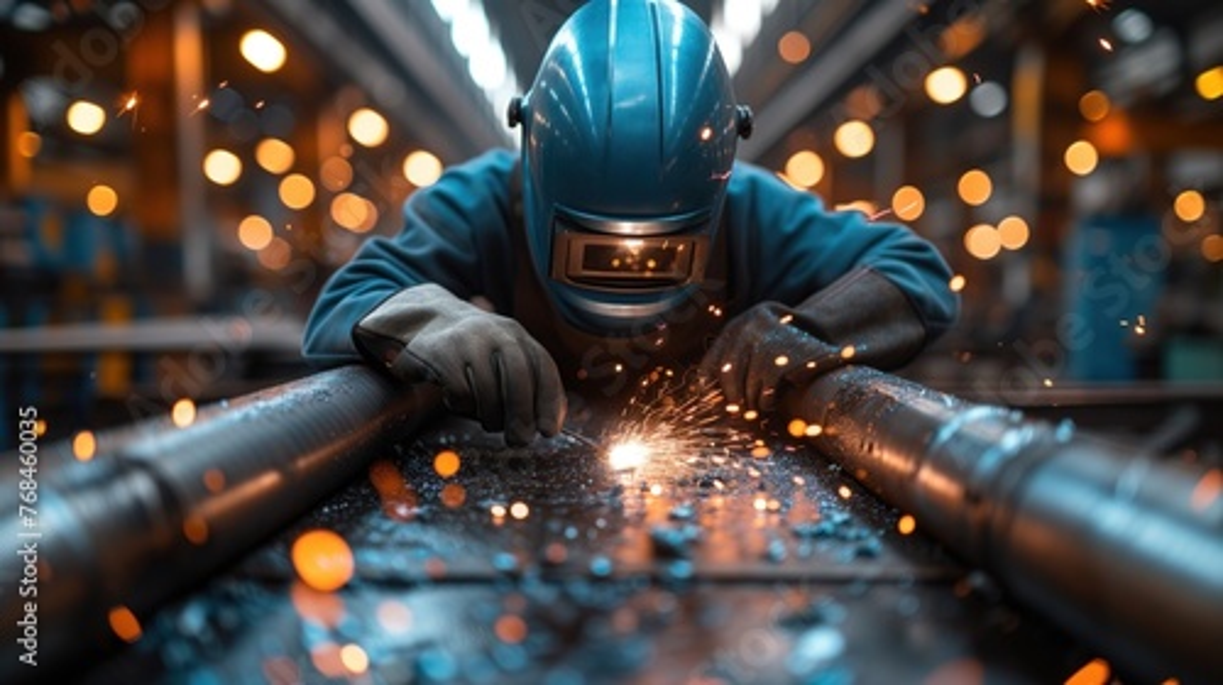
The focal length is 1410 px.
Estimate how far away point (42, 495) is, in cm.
107.4
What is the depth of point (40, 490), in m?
1.080
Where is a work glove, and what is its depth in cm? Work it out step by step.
Pixel: (813, 338)
Edges: (703, 375), (913, 309)
Span in pixels = sqrt((913 - 703)**2 + (375 - 309)**2) = 220 px
Real span ~ 26.9 cm
Depth = focal length * real span / span in pixels = 1410 * 26.9 / 220 = 172.4 cm
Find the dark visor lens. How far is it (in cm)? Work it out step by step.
Pixel: (634, 260)
Edges: (571, 270), (688, 258)
Span in pixels = sqrt((688 - 571)**2 + (270 - 258)**2) = 118 px
Real span ~ 12.7 cm
Depth = focal length * real span / span in pixels = 1410 * 12.7 / 118 = 151.8 cm
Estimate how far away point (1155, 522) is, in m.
1.032
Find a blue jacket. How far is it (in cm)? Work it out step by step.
Pixel: (500, 262)
Edges: (324, 287), (935, 253)
Span in pixels = sqrt((935 - 324)**2 + (287 - 253)**2) = 612 px
Real span ~ 82.1 cm
Depth = focal length * real span / span in pixels = 1410 * 82.1 / 612 = 189.2 cm
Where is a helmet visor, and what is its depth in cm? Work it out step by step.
Pixel: (629, 253)
Edges: (554, 253), (708, 248)
Span in pixels = sqrt((708 - 554)**2 + (253 - 248)**2) = 154 px
Real span ~ 16.6 cm
Depth = focal length * real span / span in pixels = 1410 * 16.6 / 154 = 152.0 cm
